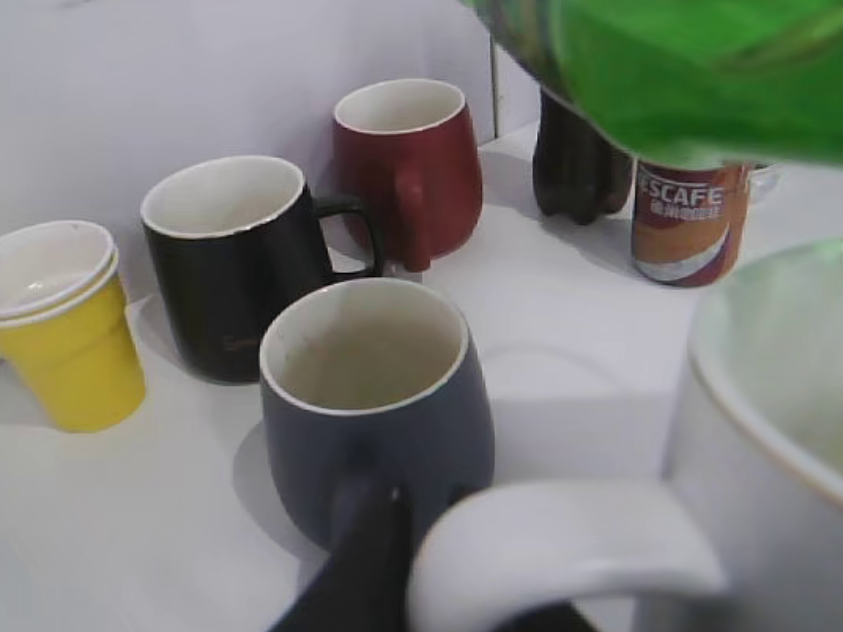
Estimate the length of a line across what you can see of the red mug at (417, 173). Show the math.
Real size ≈ 8.3 cm
Edges: (343, 187), (477, 162)
Apparent size = √((477 − 343)² + (187 − 162)²) = 136 px
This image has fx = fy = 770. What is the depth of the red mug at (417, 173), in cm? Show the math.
Distance = focal length × real size / apparent size = 770 × 8.3 / 136 = 47.0 cm
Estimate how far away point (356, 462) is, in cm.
26.3
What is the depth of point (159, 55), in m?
0.43
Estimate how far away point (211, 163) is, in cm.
41.8
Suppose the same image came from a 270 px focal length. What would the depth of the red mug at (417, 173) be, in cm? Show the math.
Distance = focal length × real size / apparent size = 270 × 8.3 / 136 = 16.5 cm
